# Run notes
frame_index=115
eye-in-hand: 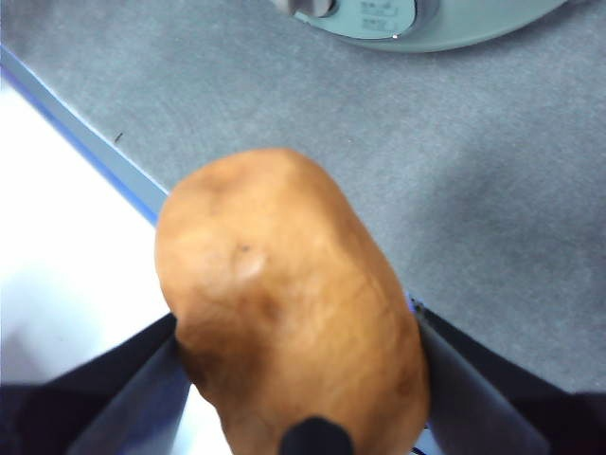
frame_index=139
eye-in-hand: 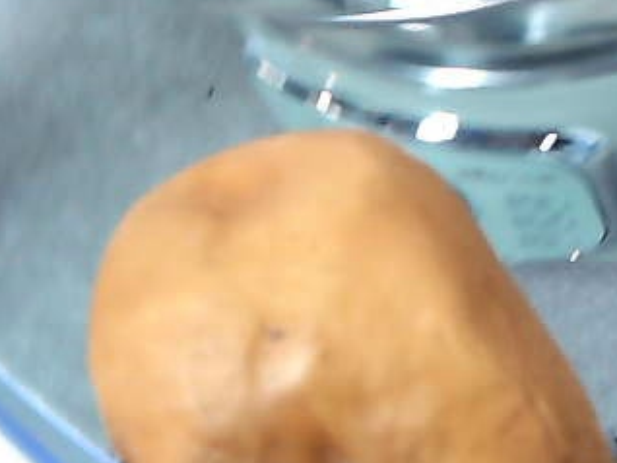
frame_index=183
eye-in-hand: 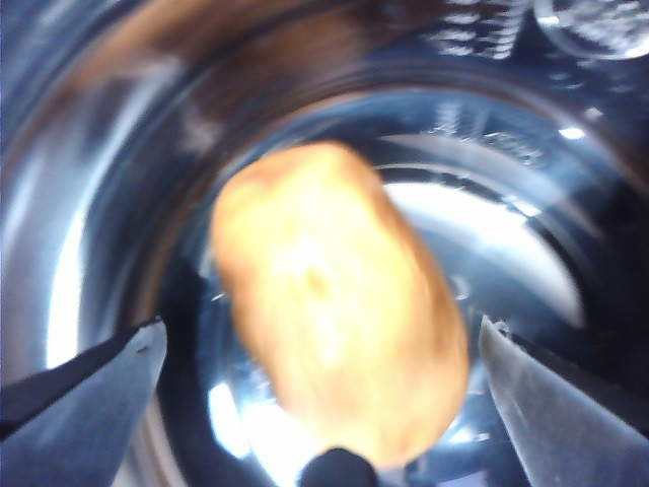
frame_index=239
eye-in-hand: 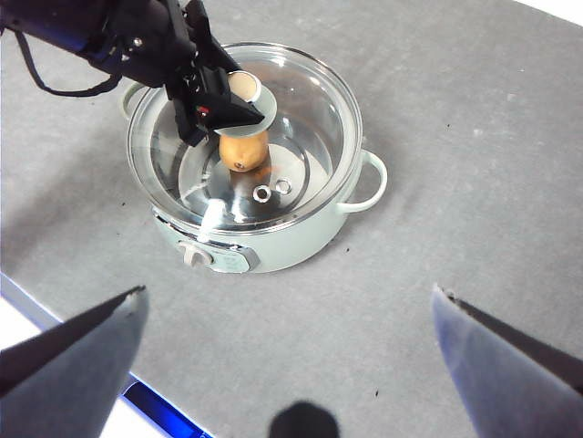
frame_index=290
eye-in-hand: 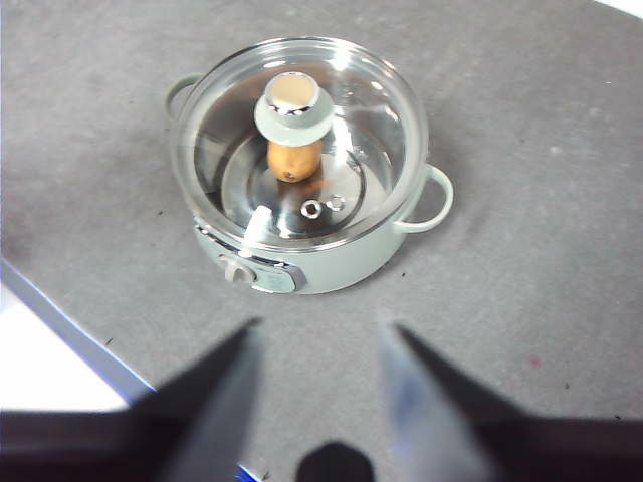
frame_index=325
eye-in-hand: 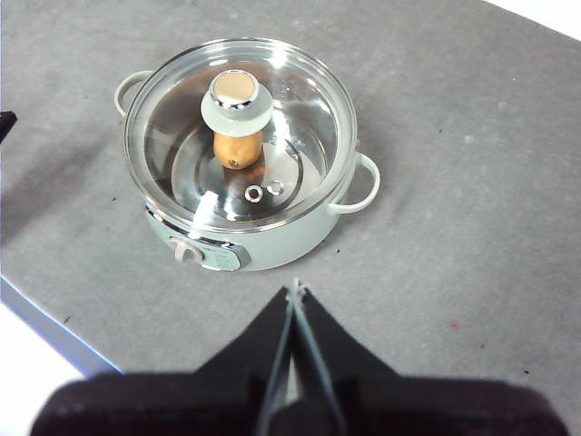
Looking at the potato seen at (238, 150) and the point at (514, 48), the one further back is the point at (514, 48).
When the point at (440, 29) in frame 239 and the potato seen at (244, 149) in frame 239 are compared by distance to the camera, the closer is the potato seen at (244, 149) in frame 239.
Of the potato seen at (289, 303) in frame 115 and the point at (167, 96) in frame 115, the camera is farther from the point at (167, 96) in frame 115.
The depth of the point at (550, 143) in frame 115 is twenty-five centimetres.
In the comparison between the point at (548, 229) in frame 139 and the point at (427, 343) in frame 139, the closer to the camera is the point at (427, 343) in frame 139.
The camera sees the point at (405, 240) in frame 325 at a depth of fifty-two centimetres.
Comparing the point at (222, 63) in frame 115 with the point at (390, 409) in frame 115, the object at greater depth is the point at (222, 63) in frame 115.
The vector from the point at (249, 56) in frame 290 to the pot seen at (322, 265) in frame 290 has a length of twenty-two centimetres.
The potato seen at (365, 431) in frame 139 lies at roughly eight centimetres from the camera.
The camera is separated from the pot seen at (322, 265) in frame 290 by forty-one centimetres.
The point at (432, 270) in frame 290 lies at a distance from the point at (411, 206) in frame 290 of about twelve centimetres.
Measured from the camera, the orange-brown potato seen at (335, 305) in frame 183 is nine centimetres away.
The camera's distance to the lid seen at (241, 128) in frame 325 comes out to thirty-nine centimetres.
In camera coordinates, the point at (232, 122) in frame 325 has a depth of thirty-nine centimetres.
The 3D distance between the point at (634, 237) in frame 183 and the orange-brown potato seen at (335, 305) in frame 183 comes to twelve centimetres.
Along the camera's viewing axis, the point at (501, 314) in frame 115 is twenty-five centimetres out.
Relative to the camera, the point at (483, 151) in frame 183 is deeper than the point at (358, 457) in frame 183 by nine centimetres.
